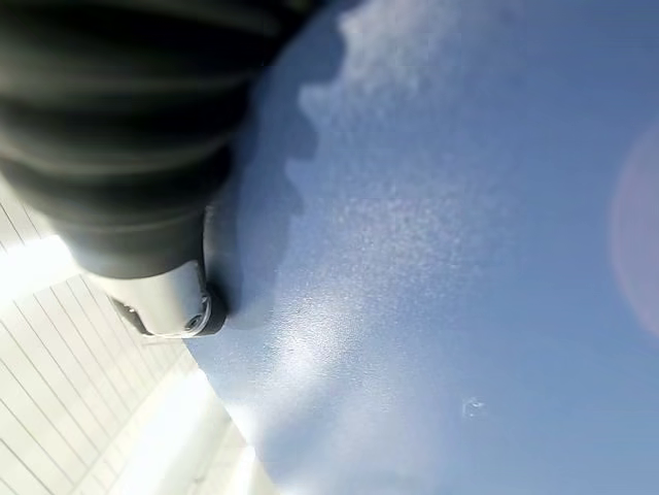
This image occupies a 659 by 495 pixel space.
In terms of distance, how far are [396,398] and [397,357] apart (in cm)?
2.0

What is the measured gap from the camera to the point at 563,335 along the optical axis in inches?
2.91

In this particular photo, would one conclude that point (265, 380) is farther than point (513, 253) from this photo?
Yes

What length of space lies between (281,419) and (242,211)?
9.8cm

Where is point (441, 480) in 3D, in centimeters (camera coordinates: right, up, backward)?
(5.0, -8.4, -12.5)

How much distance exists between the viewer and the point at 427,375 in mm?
99

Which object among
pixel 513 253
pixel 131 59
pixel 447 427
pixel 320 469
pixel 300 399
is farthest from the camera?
pixel 320 469

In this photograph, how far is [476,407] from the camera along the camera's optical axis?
3.84 inches

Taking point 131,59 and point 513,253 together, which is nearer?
point 131,59

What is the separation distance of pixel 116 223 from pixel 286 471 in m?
0.166

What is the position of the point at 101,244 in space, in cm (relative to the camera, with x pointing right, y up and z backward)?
(-4.5, 0.4, -7.1)

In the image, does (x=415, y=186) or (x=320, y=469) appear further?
(x=320, y=469)

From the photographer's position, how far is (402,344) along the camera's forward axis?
97mm

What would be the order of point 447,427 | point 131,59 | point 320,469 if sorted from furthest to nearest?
point 320,469
point 447,427
point 131,59

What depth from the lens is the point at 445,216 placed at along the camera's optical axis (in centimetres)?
7.1

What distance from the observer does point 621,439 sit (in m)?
0.080

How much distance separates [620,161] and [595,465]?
8.5 cm

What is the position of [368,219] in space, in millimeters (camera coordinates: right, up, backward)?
(14, 11, -79)

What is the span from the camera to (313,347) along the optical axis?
11.0 centimetres

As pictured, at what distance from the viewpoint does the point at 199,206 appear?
75mm

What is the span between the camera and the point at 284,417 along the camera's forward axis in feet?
0.460

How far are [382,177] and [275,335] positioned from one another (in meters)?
0.066

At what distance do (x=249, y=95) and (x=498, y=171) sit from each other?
5.3 centimetres
